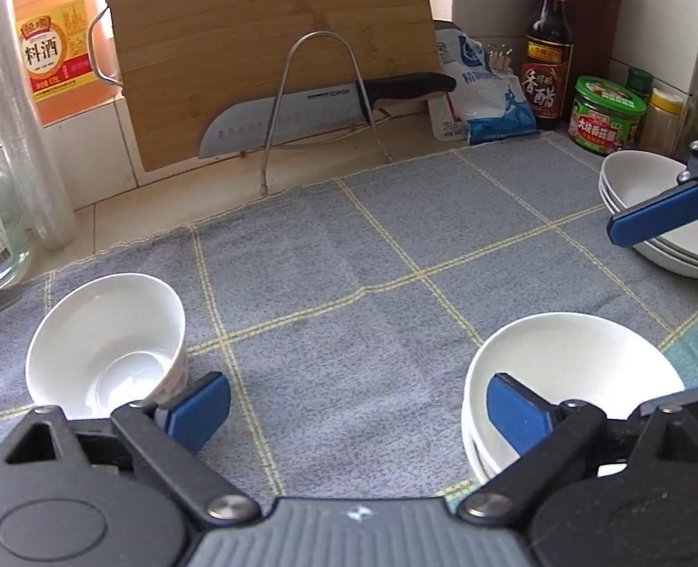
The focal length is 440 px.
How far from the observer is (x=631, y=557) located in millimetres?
38

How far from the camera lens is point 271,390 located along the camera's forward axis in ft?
0.88

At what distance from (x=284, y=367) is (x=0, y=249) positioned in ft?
1.01

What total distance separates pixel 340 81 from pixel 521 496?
1.449ft

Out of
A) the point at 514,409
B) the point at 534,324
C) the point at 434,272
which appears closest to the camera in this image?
the point at 514,409

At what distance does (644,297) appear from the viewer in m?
0.31

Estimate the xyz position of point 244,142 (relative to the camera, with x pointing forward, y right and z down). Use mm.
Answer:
(407, -103, -137)

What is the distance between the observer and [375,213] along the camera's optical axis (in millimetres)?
401

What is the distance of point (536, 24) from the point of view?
18.45 inches

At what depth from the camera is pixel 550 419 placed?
10.5 centimetres

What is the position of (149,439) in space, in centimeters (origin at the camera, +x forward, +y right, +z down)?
(8.6, -4.4, 3.5)

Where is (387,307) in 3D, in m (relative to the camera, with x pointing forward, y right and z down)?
(0.314, 0.028, 0.017)

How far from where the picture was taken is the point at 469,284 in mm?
331

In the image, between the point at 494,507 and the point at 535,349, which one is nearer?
the point at 494,507

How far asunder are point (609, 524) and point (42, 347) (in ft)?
0.96

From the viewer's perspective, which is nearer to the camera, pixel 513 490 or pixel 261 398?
pixel 513 490

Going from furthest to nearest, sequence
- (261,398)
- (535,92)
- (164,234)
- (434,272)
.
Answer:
(535,92) > (164,234) > (434,272) > (261,398)

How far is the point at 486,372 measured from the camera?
0.20 meters

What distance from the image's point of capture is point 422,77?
1.493 ft

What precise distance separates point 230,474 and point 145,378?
0.09m

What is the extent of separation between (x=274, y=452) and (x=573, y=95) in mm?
605

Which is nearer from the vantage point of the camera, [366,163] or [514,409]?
[514,409]

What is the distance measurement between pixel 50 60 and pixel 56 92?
3.6 cm
